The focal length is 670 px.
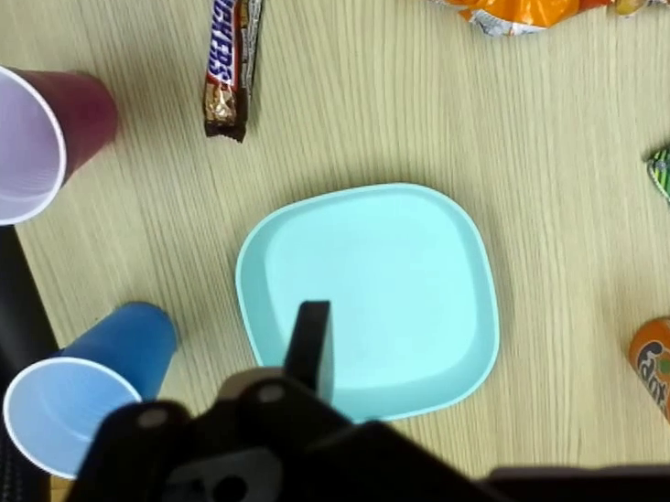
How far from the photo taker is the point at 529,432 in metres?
0.55

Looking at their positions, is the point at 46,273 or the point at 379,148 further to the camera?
the point at 46,273

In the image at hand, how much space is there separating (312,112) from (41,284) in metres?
0.25

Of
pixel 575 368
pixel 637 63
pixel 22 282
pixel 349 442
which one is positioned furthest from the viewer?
pixel 22 282

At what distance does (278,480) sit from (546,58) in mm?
407

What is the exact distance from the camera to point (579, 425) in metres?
0.54

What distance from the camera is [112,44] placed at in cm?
47.8

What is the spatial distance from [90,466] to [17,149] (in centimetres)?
39.8

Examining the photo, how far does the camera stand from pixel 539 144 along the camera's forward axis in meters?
0.47

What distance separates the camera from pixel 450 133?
47.5 centimetres

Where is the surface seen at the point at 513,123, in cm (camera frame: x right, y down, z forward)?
(12.6, -9.0, 46.8)

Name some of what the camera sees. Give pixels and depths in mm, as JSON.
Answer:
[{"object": "square plate", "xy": [390, 283], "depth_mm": 515}, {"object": "blue cup", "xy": [128, 346], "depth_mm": 463}]

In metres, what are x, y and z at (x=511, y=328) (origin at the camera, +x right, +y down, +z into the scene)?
(0.139, 0.061, 0.519)

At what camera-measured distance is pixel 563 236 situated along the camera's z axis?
49.1cm

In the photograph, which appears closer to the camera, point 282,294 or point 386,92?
point 386,92

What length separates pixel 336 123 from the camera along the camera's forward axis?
18.94 inches

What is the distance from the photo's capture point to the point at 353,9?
0.45 meters

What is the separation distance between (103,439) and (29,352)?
2.760 ft
